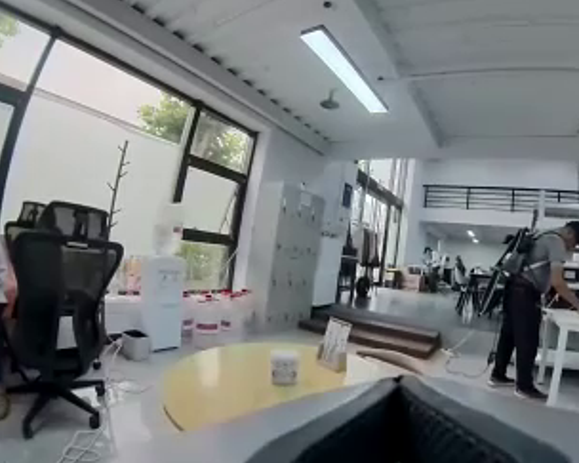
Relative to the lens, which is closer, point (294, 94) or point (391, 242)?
point (294, 94)

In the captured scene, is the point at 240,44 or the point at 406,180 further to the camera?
the point at 406,180

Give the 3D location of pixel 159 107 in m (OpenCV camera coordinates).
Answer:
(-1.498, -1.338, 3.170)

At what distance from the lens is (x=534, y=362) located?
1.625 meters

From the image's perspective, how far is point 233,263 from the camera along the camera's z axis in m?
4.024

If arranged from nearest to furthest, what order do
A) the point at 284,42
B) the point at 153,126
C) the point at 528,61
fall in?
the point at 528,61 < the point at 284,42 < the point at 153,126

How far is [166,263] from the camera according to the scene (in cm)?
268.2

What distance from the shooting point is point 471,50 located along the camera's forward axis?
6.137 feet

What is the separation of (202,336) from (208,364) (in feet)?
7.537

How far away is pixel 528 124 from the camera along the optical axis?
2534 millimetres

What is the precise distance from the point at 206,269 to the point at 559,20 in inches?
173.96

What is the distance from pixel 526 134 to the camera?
2729mm

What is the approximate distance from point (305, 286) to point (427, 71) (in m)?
3.068

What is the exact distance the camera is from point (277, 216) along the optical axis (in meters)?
3.587

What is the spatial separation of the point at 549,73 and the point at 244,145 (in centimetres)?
373.5

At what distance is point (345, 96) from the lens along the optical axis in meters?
3.246

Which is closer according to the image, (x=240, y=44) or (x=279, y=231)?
(x=240, y=44)

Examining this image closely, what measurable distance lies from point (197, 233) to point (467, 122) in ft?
11.993

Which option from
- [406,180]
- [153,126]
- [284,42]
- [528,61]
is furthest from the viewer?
[406,180]

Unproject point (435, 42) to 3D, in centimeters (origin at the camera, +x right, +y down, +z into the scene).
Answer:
(110.9, -163.5, 196.1)

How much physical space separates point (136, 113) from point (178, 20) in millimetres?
1026

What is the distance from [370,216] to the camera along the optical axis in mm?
5186

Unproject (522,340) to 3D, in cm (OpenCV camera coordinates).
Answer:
(180.0, 90.5, 169.3)
